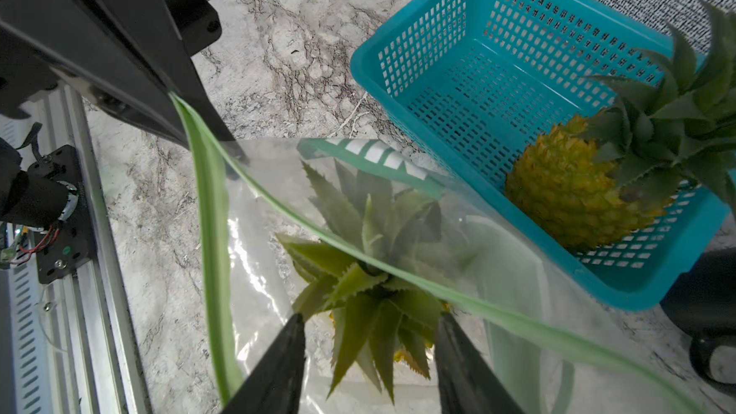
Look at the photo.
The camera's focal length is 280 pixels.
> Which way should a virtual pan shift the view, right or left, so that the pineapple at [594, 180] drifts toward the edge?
left
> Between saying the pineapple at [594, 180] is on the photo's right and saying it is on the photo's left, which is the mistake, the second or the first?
the second
